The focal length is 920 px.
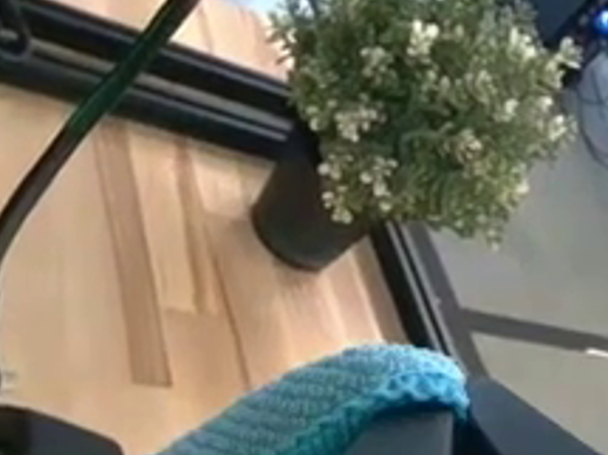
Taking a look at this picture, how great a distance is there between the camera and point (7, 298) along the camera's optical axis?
46.5 cm

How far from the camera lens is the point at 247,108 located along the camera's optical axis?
2.191 ft

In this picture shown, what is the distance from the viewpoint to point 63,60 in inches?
23.21

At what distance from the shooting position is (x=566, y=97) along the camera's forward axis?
3.67 metres

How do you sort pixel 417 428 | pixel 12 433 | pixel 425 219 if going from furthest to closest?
pixel 425 219, pixel 12 433, pixel 417 428

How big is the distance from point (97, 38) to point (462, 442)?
569mm

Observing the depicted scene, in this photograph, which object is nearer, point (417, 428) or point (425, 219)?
point (417, 428)

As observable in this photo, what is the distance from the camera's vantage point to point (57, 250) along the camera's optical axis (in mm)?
505

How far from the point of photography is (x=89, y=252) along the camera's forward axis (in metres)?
0.52

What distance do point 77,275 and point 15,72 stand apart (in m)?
0.14

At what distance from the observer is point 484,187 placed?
0.50m

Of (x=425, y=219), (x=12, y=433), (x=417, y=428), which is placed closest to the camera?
(x=417, y=428)

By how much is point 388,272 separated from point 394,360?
0.56 metres

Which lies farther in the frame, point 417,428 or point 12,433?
point 12,433

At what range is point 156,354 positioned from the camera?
1.618ft

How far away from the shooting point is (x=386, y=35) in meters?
0.49

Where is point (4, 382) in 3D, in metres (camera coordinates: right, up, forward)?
(-0.135, -0.071, 0.431)

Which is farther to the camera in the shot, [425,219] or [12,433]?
[425,219]

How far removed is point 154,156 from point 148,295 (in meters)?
0.12

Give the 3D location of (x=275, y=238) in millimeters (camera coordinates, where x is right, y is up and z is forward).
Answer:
(-16, -8, 596)

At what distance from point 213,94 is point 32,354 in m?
0.27

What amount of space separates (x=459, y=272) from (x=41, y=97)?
1944 mm

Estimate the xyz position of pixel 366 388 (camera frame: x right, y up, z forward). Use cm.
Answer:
(0.7, -1.7, 9.9)
